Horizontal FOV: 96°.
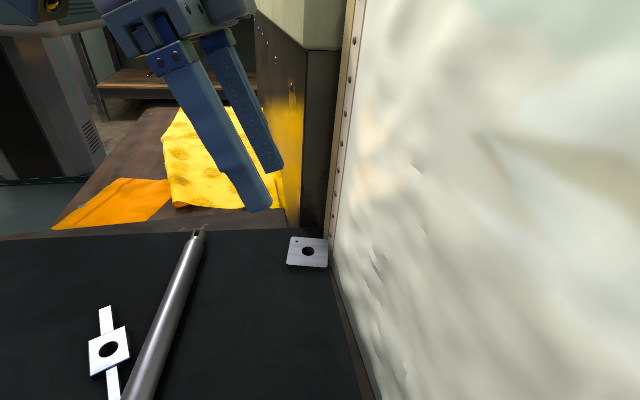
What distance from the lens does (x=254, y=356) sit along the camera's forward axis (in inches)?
7.64

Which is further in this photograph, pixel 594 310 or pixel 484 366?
pixel 484 366

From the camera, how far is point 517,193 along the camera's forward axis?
3.03 inches

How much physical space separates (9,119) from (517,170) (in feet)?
3.88

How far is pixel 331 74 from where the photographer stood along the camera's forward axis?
8.90 inches

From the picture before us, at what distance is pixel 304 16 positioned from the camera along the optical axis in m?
0.20

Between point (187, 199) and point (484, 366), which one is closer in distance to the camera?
point (484, 366)

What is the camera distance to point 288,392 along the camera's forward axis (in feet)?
0.58

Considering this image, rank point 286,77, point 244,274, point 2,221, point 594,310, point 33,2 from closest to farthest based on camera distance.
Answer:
point 594,310
point 33,2
point 244,274
point 286,77
point 2,221

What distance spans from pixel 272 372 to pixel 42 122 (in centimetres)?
104.2

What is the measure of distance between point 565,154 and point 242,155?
0.505ft

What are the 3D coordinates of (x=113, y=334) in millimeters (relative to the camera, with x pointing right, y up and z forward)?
(-138, -90, 192)

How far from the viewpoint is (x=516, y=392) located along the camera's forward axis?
8.2 centimetres

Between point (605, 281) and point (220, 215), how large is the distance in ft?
1.01

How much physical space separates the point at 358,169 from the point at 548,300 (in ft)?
0.44

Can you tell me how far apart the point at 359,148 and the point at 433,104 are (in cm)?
7.9

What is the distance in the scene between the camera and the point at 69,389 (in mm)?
171

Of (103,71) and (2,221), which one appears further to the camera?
(103,71)

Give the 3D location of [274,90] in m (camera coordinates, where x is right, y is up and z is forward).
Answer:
(-0.076, 0.182, 0.479)

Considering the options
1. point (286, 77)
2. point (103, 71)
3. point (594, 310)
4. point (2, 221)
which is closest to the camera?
point (594, 310)

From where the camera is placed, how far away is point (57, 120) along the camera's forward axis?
83.3cm

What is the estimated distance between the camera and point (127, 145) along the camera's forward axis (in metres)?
0.51

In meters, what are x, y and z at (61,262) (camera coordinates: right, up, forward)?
(-0.221, -0.054, 0.247)
